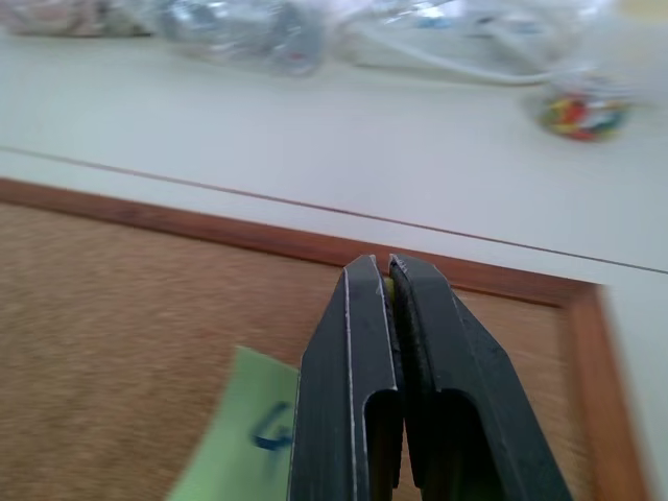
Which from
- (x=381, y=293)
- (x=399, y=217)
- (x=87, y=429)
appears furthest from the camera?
(x=399, y=217)

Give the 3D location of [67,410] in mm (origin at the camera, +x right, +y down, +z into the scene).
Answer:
(-90, 56, 141)

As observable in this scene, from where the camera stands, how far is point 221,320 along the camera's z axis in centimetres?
16.9

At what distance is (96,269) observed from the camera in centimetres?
18.7

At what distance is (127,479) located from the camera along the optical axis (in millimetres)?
126

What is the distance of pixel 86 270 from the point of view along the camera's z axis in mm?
187

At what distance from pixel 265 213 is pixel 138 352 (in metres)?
0.101

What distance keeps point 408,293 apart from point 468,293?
0.118 meters

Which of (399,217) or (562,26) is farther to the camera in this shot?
(562,26)

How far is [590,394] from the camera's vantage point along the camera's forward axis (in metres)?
0.146

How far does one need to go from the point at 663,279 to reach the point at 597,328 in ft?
0.214

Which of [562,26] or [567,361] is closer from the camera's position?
[567,361]

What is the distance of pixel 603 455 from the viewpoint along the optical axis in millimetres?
129

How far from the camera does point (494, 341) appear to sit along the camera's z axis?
6.7cm

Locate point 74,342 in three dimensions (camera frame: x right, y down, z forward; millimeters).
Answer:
(-100, 36, 160)

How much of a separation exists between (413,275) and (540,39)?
0.358 meters

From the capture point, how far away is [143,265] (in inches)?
7.47
